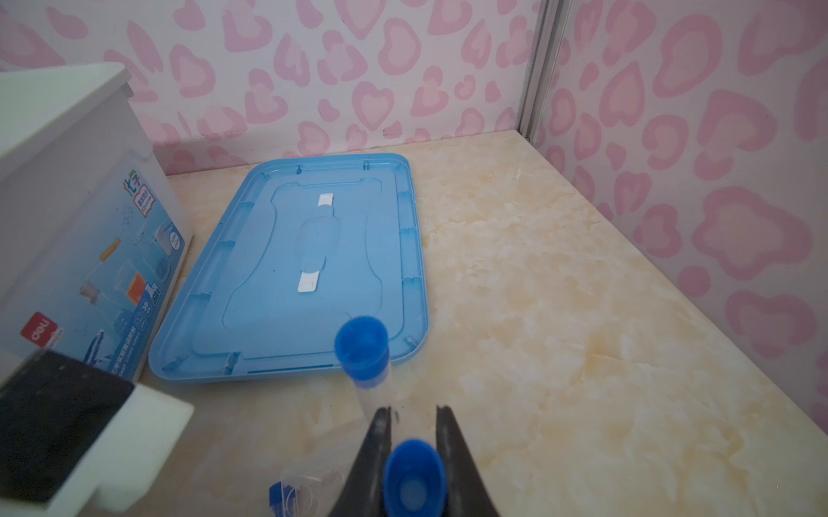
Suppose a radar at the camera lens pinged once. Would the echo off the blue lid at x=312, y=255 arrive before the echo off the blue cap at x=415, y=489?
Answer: no
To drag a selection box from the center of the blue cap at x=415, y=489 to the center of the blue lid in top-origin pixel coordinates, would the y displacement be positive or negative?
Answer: negative
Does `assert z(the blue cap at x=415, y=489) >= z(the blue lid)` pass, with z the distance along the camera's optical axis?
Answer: no
